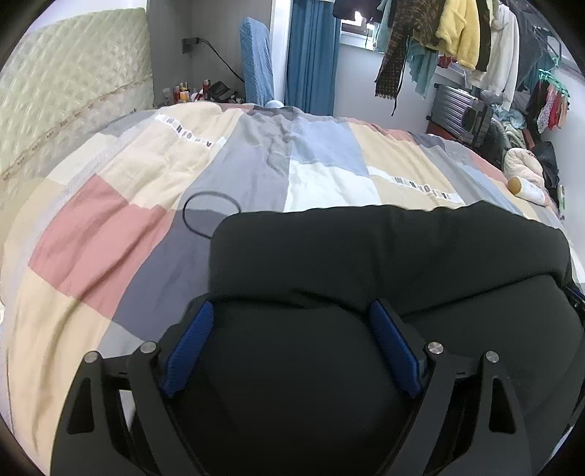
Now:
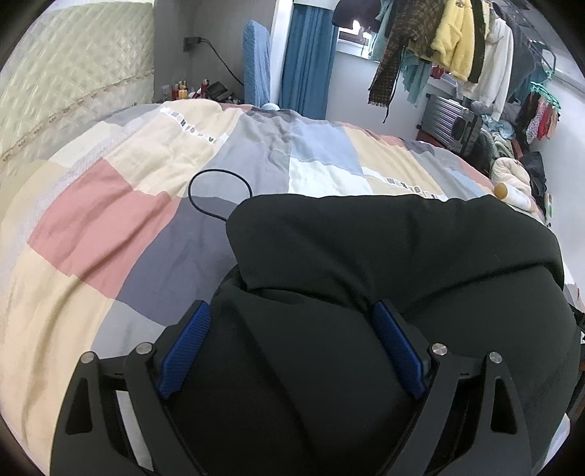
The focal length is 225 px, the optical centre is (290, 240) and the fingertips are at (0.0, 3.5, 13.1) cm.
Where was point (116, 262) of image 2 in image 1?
[112, 282]
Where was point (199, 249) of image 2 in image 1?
[191, 266]
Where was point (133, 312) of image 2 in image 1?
[128, 333]
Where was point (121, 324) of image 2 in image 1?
[118, 344]
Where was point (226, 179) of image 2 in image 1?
[220, 189]
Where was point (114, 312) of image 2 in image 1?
[111, 332]
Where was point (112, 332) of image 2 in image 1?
[109, 351]
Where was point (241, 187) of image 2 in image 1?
[236, 197]
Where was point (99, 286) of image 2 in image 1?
[97, 306]
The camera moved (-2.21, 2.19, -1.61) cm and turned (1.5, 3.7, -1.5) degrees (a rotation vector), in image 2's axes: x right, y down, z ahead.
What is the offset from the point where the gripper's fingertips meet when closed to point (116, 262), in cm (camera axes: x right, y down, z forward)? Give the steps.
Same point in image 1: (112, 282)
Lens distortion: too large to triangulate
Depth ≈ 20.1 cm
Right of the camera ≈ -20.1 cm
Down from the camera ≈ 2.5 cm
From the fingertips = (right, down, depth) − fingertips = (-20.1, 2.5, 20.1) − (0.0, 3.5, 13.1) = (-20.1, -1.0, 7.0) cm
Between the fingers? no
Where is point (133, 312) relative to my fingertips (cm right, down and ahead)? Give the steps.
Same point in image 1: (128, 333)
Lens distortion: too large to triangulate
Depth ≈ 16.3 cm
Right of the camera ≈ -14.5 cm
Down from the camera ≈ 6.6 cm
From the fingertips = (right, down, depth) − fingertips = (-14.5, 6.6, 16.3) − (0.0, 3.5, 13.1) = (-14.5, 3.1, 3.2) cm
Between the fingers? no
